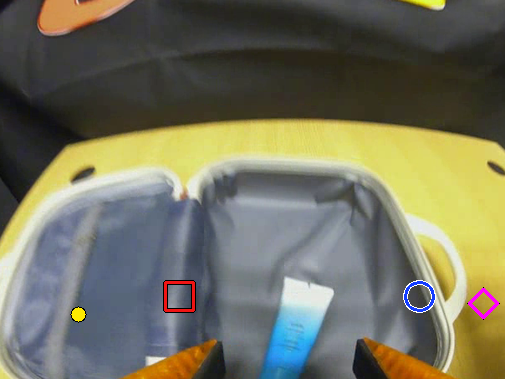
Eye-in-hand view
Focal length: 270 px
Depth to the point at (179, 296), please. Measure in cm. 16.4
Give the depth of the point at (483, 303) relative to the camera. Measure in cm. 17.6
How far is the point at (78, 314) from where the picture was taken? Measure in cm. 17.9
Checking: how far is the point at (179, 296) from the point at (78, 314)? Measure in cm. 11.9
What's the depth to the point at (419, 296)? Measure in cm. 15.8
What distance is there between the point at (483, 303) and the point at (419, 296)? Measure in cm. 12.4
